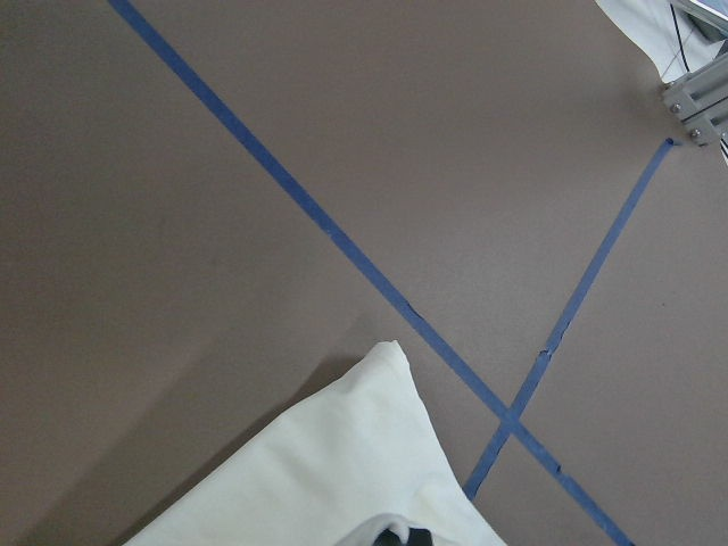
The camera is 0.277 meters above the table.
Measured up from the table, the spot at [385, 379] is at 0.017 meters.
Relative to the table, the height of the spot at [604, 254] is 0.000 meters.
